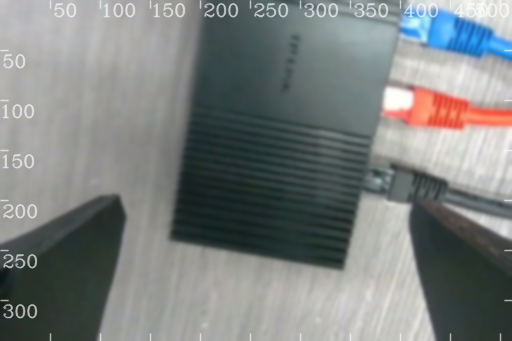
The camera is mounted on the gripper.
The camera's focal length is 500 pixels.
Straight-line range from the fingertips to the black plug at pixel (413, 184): 65 mm.
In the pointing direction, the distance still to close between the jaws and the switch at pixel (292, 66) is 44 mm.
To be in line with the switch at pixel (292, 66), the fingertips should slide 9 mm to the right.
